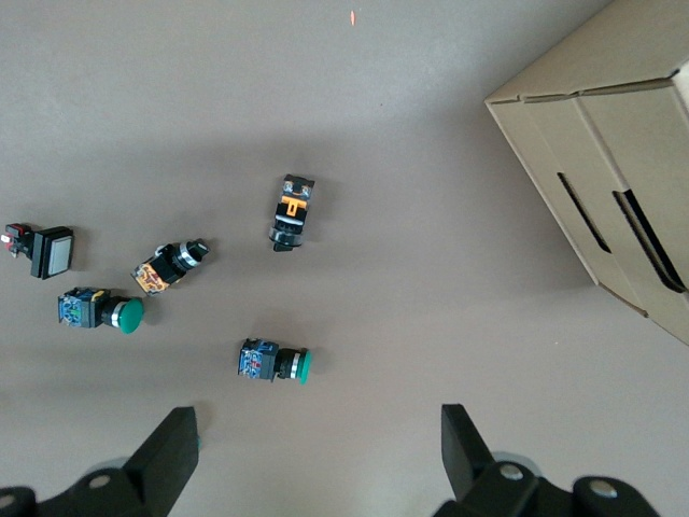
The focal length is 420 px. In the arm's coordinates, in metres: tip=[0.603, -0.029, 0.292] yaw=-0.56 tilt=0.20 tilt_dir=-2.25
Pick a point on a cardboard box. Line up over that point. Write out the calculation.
Cardboard box: at (594, 117)
Where the gripper would land: (339, 231)
Gap right in the picture ≈ 0.155 m
Gap up in the picture ≈ 0.110 m
Picture right, in the arm's axes = (cos(yaw), sin(yaw)) = (cos(-0.56), sin(-0.56)) = (0.847, -0.531)
Picture up, in the arm's axes = (-sin(yaw), cos(yaw)) = (0.531, 0.847)
Move = gap right × picture right + gap up × picture up = 0.155 × (0.847, -0.531) + 0.110 × (0.531, 0.847) = (0.190, 0.011) m
New position = tip + move = (0.603, -0.029) + (0.190, 0.011) = (0.793, -0.018) m
Length of the move = √(0.190² + 0.011²) = 0.190 m
Already lined up (within 0.02 m)? 0.190 ≥ 0.02, so no
